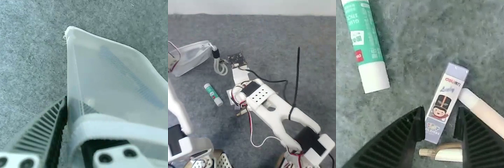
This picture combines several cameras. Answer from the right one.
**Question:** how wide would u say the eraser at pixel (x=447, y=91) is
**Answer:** I'd say 1.6cm.

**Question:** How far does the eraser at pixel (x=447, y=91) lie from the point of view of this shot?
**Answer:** Looks like 15.2cm.

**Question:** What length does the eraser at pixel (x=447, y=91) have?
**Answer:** About 6.0cm.

